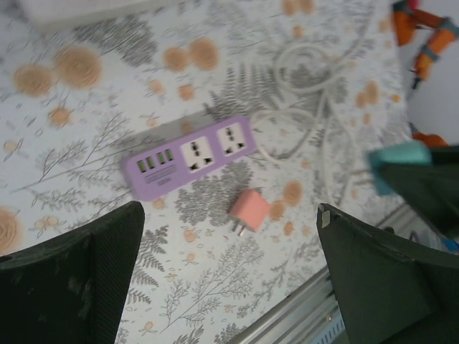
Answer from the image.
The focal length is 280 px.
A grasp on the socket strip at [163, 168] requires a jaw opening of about 0.049 meters.
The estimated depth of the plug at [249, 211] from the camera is 0.360 meters.
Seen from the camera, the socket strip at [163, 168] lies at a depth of 0.296 meters.
